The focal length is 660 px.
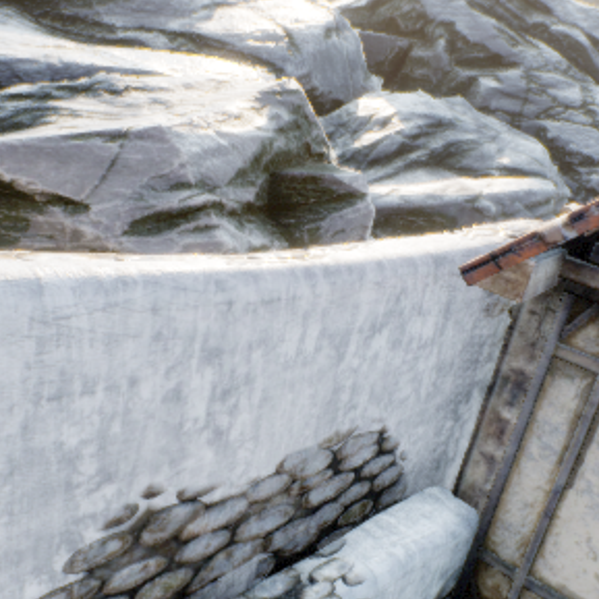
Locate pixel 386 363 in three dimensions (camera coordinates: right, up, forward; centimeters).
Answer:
(56, -41, 425)

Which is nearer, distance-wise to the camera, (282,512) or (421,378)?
(282,512)

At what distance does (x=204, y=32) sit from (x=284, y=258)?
12183 mm

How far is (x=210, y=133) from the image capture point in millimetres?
7000

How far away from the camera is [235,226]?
679 cm

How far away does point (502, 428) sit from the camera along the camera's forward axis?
16.0ft

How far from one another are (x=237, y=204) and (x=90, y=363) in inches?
171

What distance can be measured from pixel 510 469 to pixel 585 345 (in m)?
1.12

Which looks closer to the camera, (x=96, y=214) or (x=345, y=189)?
(x=96, y=214)

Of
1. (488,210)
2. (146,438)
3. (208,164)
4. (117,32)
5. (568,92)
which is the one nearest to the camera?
(146,438)

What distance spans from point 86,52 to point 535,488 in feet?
33.7

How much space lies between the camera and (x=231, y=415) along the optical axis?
344 cm

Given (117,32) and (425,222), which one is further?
(117,32)

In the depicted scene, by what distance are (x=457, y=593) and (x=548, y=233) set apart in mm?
3241

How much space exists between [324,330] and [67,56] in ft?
29.5

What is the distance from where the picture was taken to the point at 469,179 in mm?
13981

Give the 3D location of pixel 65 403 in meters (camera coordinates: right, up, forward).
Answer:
(-0.96, -0.43, 2.72)

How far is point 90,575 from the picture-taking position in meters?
3.21

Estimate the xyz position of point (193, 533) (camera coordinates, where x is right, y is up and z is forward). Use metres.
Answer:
(-0.57, -1.28, 3.61)

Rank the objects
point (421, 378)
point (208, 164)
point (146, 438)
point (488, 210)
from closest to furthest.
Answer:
point (146, 438)
point (421, 378)
point (208, 164)
point (488, 210)

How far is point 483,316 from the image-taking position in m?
4.86

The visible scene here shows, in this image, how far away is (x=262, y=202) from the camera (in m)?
7.71

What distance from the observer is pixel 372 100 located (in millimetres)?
16707
